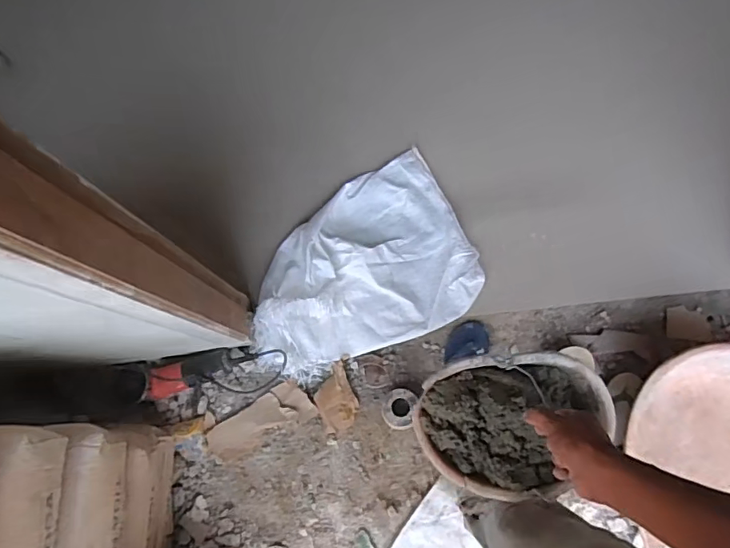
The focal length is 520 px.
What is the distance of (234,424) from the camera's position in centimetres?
120.2

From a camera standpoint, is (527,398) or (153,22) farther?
(153,22)

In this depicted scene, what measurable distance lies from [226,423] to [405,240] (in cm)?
60.3

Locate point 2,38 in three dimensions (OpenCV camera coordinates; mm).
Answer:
(-943, -614, 1357)

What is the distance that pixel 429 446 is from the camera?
848 mm

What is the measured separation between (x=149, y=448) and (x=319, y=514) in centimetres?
40.3

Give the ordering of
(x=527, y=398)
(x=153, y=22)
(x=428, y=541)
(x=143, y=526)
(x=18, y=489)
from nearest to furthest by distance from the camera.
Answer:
(x=18, y=489) < (x=527, y=398) < (x=143, y=526) < (x=428, y=541) < (x=153, y=22)

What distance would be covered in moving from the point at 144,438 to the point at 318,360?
0.396 metres

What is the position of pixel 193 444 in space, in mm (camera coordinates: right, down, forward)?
(-388, 384, 1176)

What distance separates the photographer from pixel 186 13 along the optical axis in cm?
167.1

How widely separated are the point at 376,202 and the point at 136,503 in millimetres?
811

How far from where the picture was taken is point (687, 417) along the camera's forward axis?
1172 millimetres

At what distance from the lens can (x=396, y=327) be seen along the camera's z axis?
123.0 cm

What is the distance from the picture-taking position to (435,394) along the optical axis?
2.778ft

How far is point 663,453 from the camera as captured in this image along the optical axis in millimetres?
1160

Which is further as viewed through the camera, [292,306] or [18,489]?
[292,306]

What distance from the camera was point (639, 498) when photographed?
0.471 m

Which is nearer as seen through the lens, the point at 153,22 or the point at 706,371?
the point at 706,371

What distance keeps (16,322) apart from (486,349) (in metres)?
0.936

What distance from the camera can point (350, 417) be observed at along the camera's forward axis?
1202mm

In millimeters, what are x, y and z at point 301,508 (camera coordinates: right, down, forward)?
(-142, 524, 1165)

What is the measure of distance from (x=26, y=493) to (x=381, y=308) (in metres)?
0.755

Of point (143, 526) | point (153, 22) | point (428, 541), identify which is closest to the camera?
point (143, 526)
